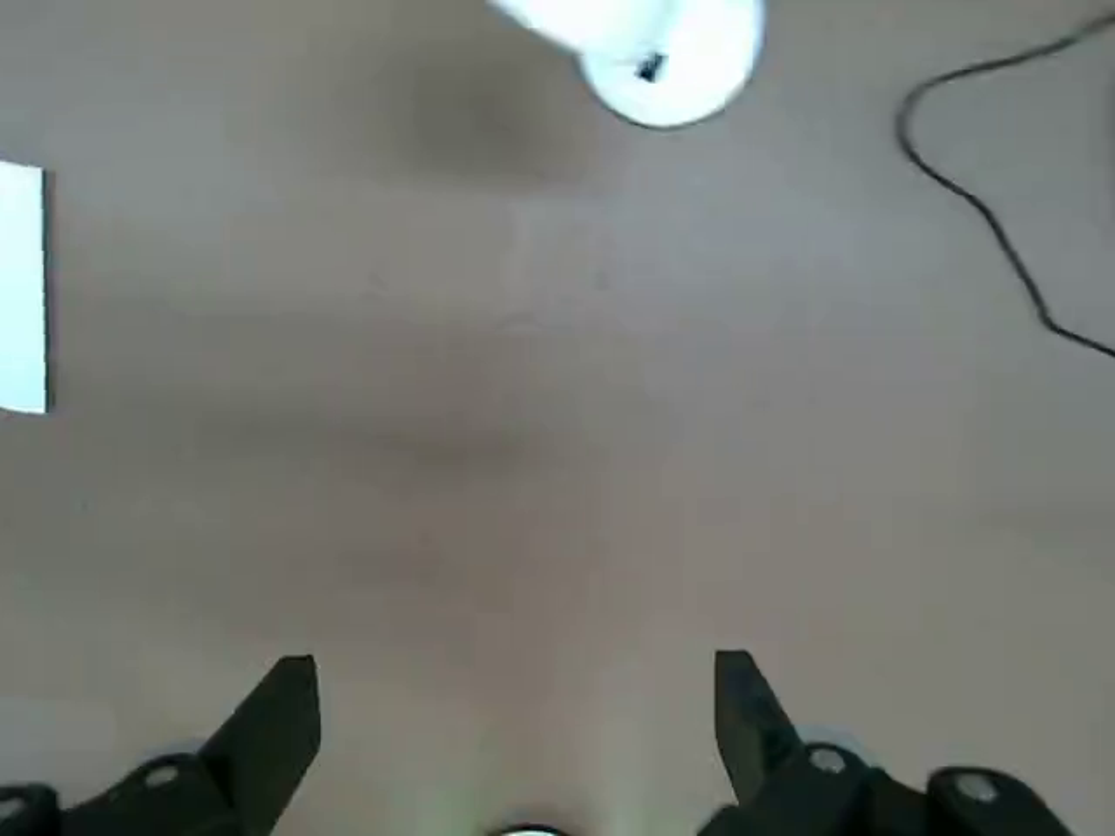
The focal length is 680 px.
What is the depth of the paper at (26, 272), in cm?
59.3
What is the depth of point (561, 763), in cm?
65.7
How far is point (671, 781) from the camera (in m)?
0.653
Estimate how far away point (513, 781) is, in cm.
66.5
